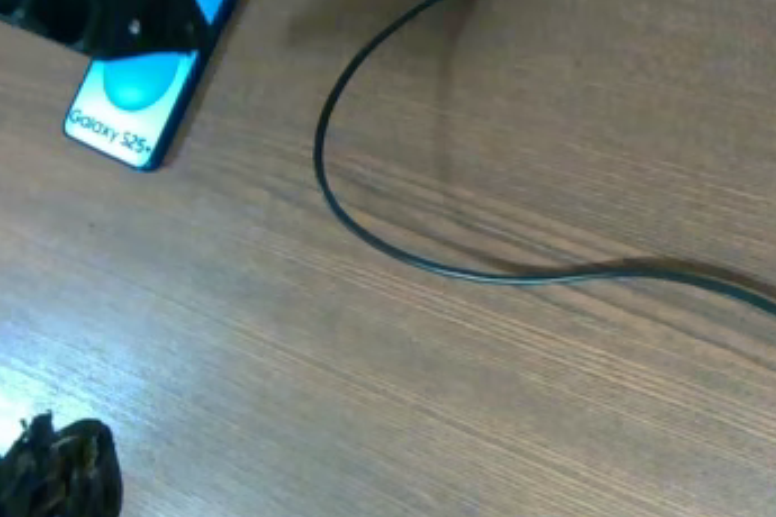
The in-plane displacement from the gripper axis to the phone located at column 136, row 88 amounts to 196 mm left and 46 mm down.
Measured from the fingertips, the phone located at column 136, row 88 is 389 mm away.
